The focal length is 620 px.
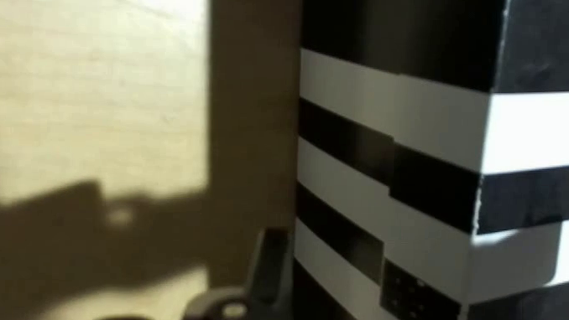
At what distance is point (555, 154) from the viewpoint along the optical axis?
0.160 metres

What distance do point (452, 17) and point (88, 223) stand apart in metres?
0.165

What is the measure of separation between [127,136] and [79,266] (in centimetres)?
5.6

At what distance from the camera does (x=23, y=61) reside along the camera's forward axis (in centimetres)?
22.4

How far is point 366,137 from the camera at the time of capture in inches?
8.09

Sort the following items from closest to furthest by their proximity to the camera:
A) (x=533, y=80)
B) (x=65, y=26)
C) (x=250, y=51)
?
(x=533, y=80), (x=65, y=26), (x=250, y=51)

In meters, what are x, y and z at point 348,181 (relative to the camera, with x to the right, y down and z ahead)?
(0.023, 0.008, 0.221)

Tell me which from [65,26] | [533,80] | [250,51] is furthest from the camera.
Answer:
[250,51]

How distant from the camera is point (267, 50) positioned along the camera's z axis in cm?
25.9

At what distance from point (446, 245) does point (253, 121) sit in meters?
0.123

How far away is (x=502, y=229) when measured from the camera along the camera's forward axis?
159mm

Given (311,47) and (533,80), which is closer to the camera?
(533,80)

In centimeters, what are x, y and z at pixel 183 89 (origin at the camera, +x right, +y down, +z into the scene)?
(-4.0, -2.8, 24.9)

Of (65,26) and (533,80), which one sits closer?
(533,80)

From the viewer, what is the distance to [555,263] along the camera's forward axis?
0.172 meters

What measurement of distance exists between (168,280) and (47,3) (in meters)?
0.121

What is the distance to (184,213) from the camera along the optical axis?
0.266m

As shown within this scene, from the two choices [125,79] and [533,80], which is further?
[125,79]

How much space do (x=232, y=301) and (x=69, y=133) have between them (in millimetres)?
144

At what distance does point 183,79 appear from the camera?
0.248 metres

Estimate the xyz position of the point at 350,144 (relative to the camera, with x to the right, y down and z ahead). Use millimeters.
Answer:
(24, -6, 220)

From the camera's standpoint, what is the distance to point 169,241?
0.267m

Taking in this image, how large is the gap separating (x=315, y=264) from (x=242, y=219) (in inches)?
1.58
